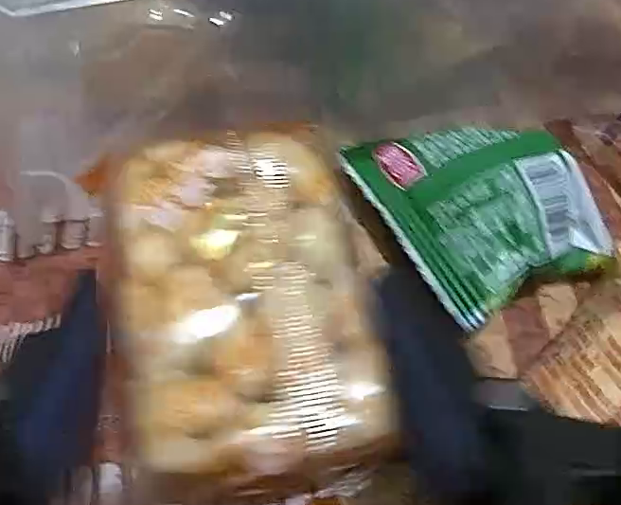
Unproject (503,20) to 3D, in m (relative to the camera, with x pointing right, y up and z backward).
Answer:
(0.047, 0.052, -0.124)

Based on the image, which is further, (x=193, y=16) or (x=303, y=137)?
(x=303, y=137)

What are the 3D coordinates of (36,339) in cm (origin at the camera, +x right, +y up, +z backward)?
(-4.5, -1.6, -9.0)

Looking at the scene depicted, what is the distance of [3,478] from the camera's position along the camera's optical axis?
66 millimetres

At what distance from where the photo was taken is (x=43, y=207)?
0.431ft

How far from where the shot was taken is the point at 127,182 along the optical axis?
0.374 feet

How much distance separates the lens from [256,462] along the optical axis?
0.293 ft

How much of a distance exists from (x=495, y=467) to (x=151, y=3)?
89mm

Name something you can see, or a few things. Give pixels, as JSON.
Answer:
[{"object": "clear puffed-snack packet", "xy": [243, 308]}]

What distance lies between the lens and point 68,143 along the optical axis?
4.46 inches

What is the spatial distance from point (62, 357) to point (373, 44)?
87 mm

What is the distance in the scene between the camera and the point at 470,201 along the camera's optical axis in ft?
0.433

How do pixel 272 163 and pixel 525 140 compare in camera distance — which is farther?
pixel 525 140

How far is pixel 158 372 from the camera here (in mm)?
96

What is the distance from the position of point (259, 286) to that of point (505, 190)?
0.212 ft

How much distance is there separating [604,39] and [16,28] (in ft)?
0.506

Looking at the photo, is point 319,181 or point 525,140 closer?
point 319,181

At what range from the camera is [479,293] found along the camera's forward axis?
0.406ft
